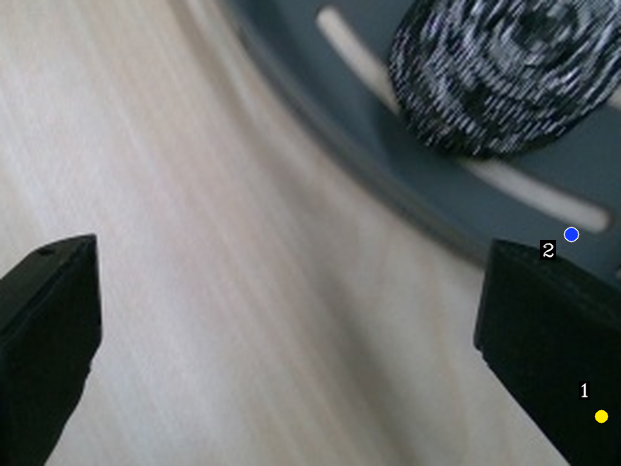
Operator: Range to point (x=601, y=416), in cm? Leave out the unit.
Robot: 7.3
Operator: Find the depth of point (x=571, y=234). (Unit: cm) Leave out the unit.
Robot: 17.7
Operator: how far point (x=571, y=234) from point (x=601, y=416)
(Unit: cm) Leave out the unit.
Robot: 11.7
